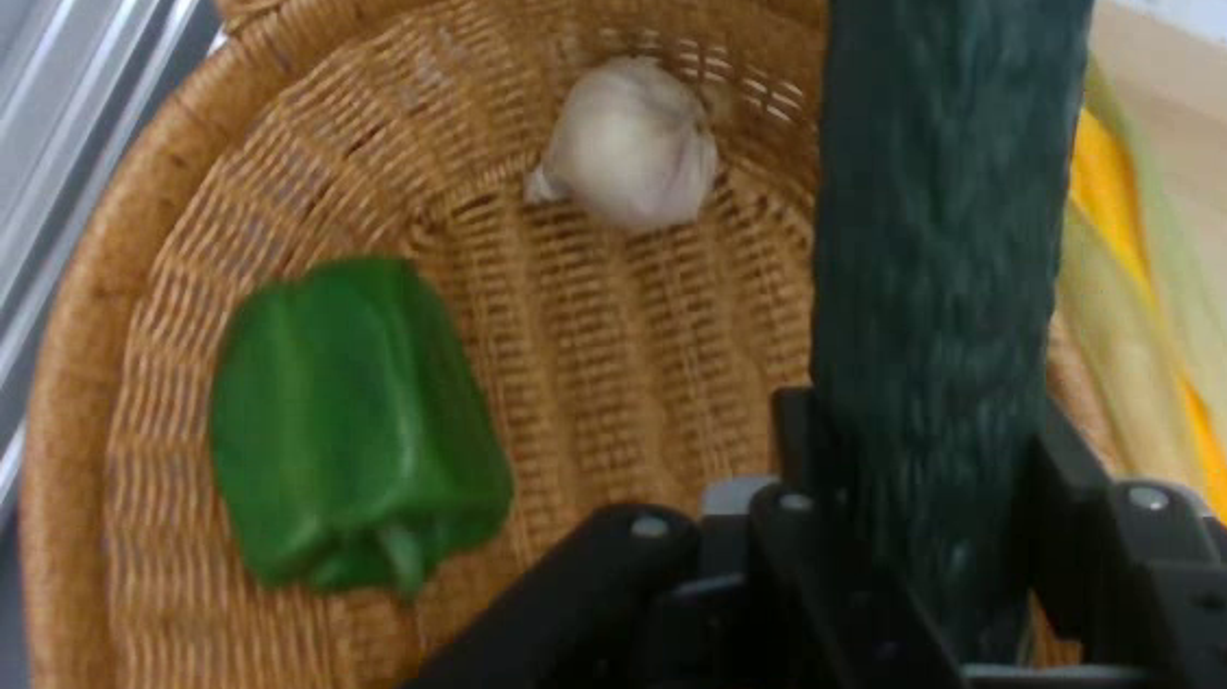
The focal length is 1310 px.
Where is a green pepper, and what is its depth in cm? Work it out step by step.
Pixel: (360, 469)
Endpoints: (291, 281), (405, 594)
Span in the image = √((405 - 291)² + (594 - 281)²) = 333 px
True span ≈ 8.7 cm
Distance from the camera = focal length × true span / span in the image = 1310 × 8.7 / 333 = 34.2 cm
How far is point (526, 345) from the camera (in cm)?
39.1
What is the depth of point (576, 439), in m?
0.381
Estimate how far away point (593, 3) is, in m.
0.370
